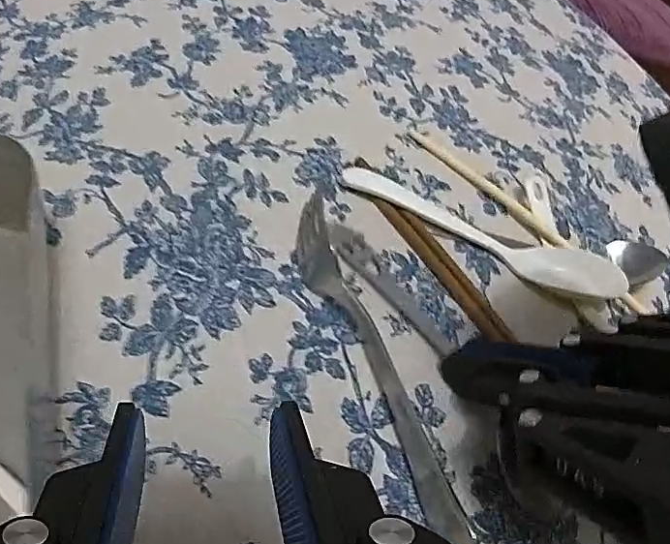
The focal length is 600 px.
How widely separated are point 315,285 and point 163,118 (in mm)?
131

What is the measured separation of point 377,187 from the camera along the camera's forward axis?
11.49 inches

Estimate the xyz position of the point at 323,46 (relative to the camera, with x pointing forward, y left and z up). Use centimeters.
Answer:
(38.7, 0.3, 15.2)

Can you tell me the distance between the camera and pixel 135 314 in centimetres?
22.5

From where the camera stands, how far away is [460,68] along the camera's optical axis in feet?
1.348

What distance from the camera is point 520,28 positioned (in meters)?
0.494

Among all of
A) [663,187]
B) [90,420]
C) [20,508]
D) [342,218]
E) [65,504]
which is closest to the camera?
[65,504]

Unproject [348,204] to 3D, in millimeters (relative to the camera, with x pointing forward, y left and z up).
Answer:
(292, -7, 33)

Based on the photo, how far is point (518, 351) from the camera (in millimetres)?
219

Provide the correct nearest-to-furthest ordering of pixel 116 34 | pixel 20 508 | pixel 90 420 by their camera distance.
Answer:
pixel 20 508 < pixel 90 420 < pixel 116 34

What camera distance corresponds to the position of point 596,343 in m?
0.205

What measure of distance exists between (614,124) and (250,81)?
28.4 centimetres

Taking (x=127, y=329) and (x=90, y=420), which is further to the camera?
(x=127, y=329)

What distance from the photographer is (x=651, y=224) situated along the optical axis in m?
0.352

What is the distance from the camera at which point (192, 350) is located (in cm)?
22.1

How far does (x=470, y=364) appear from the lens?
8.87 inches

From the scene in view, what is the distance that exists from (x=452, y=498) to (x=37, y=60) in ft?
1.090

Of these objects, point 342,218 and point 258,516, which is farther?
point 342,218

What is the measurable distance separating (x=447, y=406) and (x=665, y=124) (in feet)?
0.496

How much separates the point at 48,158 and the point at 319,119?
150 mm

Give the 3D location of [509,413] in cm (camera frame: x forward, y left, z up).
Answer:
(18.9, -5.9, -4.6)

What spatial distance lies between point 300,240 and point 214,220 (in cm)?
4.0

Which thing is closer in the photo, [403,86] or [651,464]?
[651,464]
